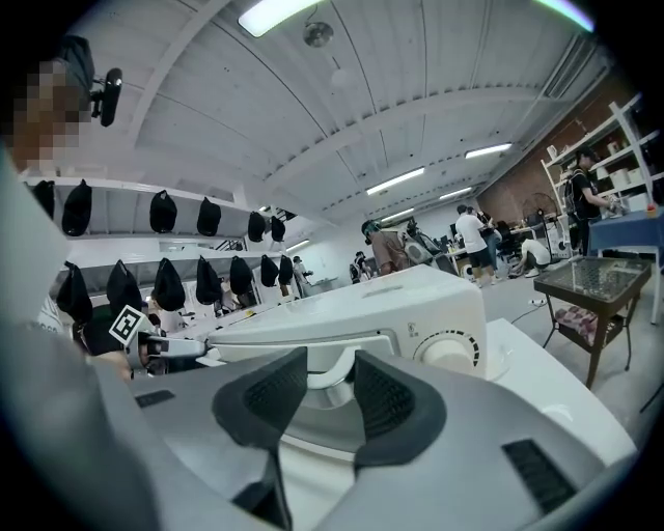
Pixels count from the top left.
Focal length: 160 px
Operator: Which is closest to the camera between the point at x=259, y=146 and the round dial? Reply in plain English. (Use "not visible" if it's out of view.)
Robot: Looks like the round dial.
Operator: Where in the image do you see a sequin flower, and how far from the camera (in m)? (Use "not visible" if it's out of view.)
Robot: not visible
